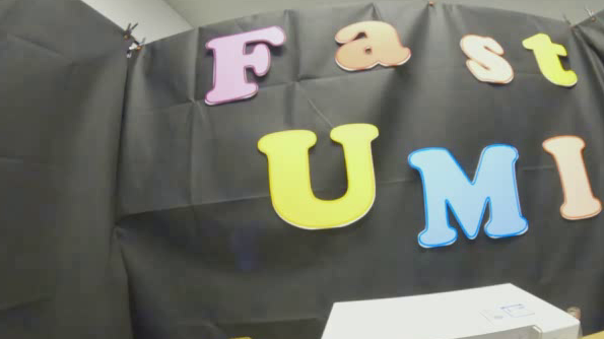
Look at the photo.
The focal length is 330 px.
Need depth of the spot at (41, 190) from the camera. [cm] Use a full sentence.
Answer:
The spot at (41, 190) has a depth from the camera of 66.2 centimetres.
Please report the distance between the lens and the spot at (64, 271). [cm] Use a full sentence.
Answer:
From where the picture was taken, the spot at (64, 271) is about 64.7 centimetres away.
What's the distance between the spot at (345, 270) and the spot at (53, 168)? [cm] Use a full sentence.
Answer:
The estimated distance from the spot at (53, 168) to the spot at (345, 270) is 88.5 centimetres.
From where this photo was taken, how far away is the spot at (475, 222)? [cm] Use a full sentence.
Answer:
Looking through the camera, the spot at (475, 222) is about 82.2 centimetres away.
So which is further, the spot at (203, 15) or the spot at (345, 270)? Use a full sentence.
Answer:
Of the spot at (203, 15) and the spot at (345, 270), the one with the larger depth is the spot at (203, 15).
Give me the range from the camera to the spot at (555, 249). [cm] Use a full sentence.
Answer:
In camera coordinates, the spot at (555, 249) has a depth of 74.8 centimetres.
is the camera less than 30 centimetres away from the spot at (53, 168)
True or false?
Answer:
False.
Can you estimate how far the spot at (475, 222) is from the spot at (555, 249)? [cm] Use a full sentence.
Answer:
The spot at (555, 249) and the spot at (475, 222) sit about 30.6 centimetres from each other.
